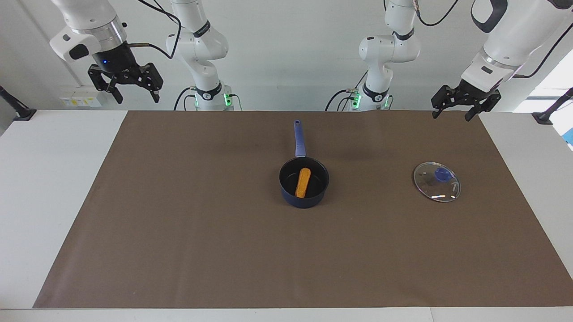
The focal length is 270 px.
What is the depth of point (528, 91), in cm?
199.9
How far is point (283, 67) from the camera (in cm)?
180.8
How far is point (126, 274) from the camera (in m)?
0.822
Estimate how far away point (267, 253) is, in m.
0.865
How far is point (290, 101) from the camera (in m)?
2.044
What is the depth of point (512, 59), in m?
0.551
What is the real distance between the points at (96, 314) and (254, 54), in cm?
149.4
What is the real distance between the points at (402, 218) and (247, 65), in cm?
133.7
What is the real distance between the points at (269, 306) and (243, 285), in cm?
9.6
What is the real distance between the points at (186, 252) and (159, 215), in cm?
16.9
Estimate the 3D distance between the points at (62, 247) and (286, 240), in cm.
70.0
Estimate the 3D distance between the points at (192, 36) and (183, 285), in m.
0.909
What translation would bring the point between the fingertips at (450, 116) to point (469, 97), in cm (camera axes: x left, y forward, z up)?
0.1, -8.4, 3.4
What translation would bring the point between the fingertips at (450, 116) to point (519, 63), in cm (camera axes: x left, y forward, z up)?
-1.5, -21.1, 7.5
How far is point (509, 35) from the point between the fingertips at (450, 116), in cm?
27.0
